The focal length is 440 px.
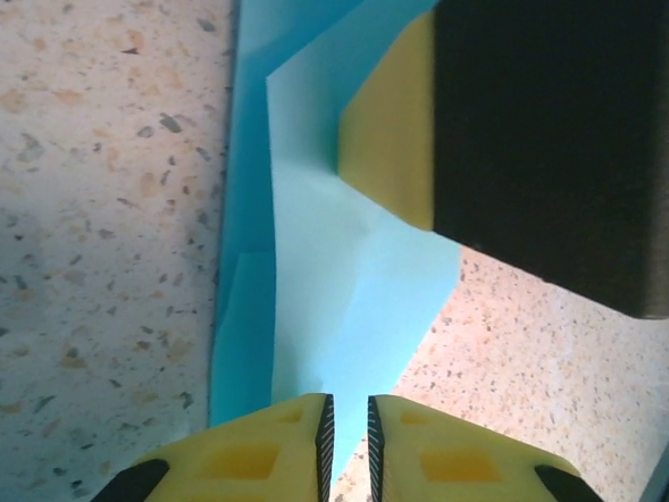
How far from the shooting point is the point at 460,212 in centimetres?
7.0

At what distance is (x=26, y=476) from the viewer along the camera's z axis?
0.08 m

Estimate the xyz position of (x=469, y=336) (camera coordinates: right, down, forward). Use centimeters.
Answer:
(5.2, 3.3, 16.7)

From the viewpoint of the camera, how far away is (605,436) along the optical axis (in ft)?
0.83

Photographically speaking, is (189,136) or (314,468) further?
(189,136)

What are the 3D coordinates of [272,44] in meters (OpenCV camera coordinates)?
(-0.016, -0.053, 0.115)

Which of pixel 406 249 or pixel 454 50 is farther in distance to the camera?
pixel 406 249

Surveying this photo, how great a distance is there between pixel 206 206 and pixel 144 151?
0.02 m

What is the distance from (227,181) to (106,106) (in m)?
0.03

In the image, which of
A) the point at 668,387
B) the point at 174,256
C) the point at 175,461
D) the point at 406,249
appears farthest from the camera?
the point at 668,387

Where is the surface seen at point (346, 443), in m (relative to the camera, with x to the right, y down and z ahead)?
(0.004, 0.055, 0.126)

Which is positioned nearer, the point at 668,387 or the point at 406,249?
the point at 406,249

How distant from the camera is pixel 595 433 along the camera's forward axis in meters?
0.24

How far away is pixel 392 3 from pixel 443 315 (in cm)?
10.6

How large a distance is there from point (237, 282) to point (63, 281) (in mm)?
36

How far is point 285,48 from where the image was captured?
0.12 meters

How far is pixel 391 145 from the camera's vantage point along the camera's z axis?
8.3 centimetres

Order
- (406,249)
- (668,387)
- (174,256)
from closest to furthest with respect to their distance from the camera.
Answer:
(174,256)
(406,249)
(668,387)

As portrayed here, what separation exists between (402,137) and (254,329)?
0.06 meters

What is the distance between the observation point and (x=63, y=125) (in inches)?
3.34

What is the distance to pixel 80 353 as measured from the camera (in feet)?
0.28

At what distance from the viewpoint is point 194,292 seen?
10.0 centimetres

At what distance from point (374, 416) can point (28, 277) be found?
68mm
